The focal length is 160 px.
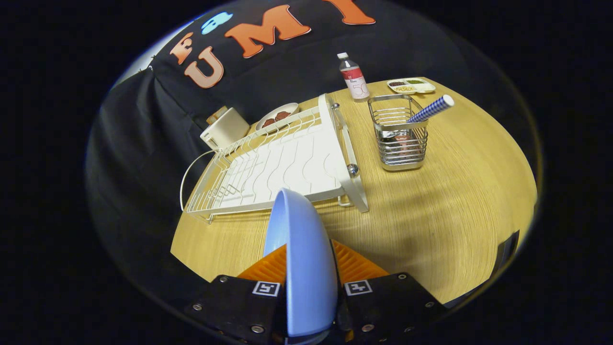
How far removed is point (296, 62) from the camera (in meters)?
0.489

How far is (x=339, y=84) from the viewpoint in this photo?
570 millimetres

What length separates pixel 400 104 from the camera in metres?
0.323

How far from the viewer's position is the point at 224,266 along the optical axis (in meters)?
0.251

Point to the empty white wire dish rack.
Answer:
(282, 163)

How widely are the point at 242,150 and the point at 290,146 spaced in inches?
9.51

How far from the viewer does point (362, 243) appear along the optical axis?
0.613 feet

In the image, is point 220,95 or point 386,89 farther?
point 220,95

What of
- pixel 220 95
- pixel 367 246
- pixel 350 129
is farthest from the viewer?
pixel 220 95

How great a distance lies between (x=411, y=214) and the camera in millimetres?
177

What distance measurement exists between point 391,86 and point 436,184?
16.88 inches

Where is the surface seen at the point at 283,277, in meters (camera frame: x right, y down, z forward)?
(-0.017, 0.070, 0.077)

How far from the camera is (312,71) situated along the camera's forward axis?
0.527 meters

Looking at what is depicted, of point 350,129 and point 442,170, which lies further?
point 350,129

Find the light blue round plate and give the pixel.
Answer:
(304, 249)

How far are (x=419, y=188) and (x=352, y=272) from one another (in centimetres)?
18.1

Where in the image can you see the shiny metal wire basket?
[400, 134]

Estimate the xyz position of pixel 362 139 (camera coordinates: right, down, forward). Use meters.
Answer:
(0.109, -0.096, 0.310)

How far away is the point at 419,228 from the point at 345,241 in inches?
4.12

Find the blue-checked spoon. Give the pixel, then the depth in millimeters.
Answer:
[428,109], 109 millimeters

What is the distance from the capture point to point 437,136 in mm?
223
